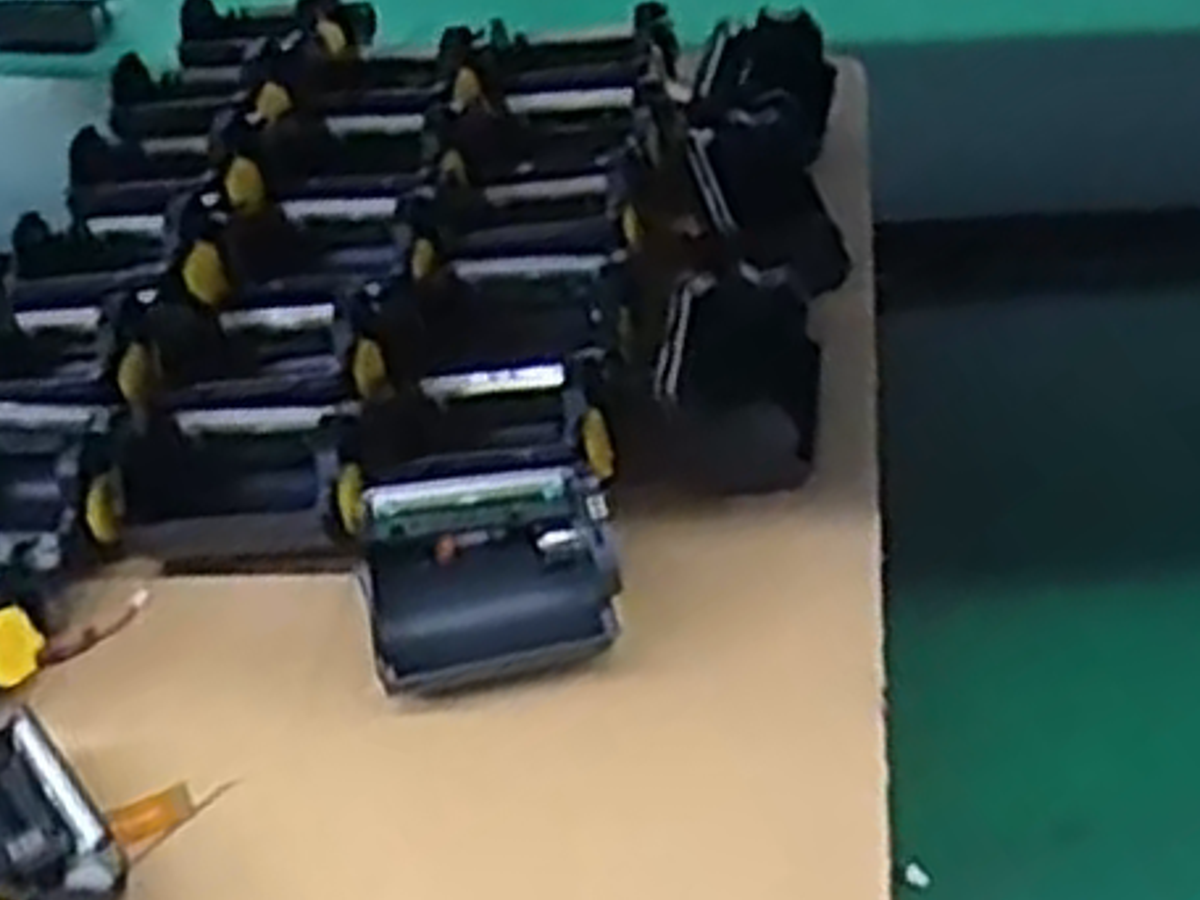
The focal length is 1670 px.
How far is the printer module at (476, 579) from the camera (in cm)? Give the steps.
Endpoints: (362, 579), (622, 579)
Actual span: about 7.3 cm
Span in pixels = 622 - 362 = 260 px
Distance from the camera = focal length * actual span / span in pixels = 1670 * 7.3 / 260 = 46.9 cm
